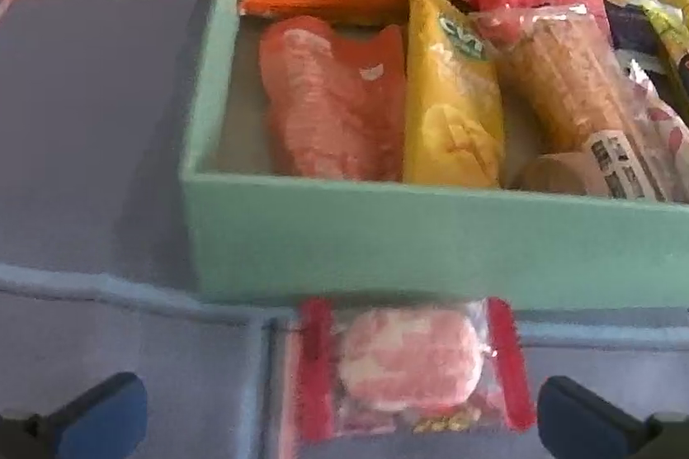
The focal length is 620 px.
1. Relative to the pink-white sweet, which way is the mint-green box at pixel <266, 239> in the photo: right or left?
left
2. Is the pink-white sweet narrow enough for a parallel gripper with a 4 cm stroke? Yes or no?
yes
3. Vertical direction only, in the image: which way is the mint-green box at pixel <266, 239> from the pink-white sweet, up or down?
up
